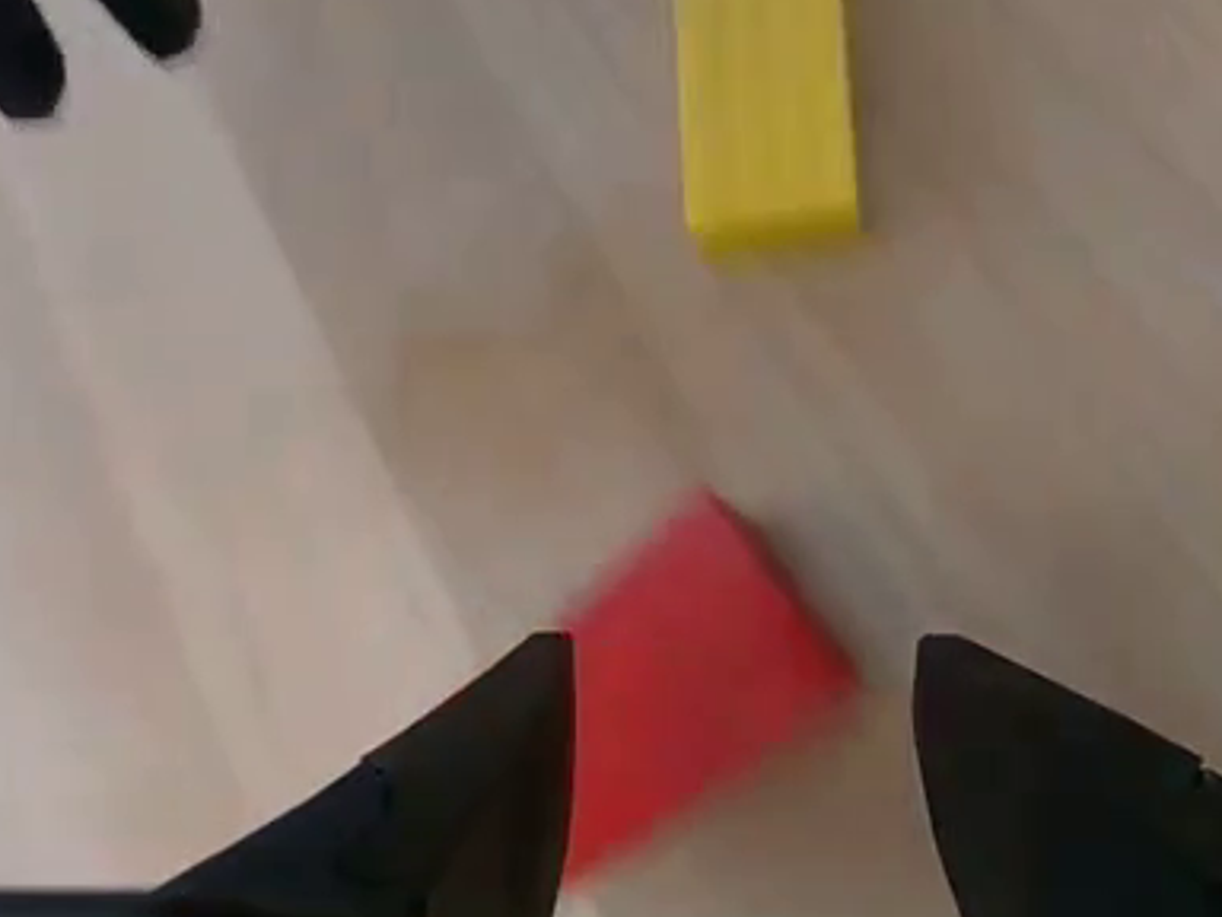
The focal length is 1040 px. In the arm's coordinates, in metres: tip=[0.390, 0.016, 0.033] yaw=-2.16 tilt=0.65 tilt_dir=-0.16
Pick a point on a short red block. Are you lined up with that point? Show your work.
Short red block: pixel (701, 676)
Spot straight below the gripper: (784, 699)
Offset right in the image ≈ -0.010 m
Offset up in the image ≈ 0.003 m
Image right, in the arm's axes = (cos(yaw), sin(yaw)) = (cos(-2.16), sin(-2.16)) = (-0.556, -0.831)
Image up, in the arm's axes = (-sin(yaw), cos(yaw)) = (0.831, -0.556)
Move = offset right * image right + offset up * image up = -0.010 * (-0.556, -0.831) + 0.003 * (0.831, -0.556) = (0.008, 0.007) m
New position = tip + move = (0.390, 0.016) + (0.008, 0.007) = (0.398, 0.023) m
Distance to move = sqrt(0.008^2 + 0.007^2) = 0.011 m
Lined up (within 0.02 m)? 0.011 < 0.02, so yes
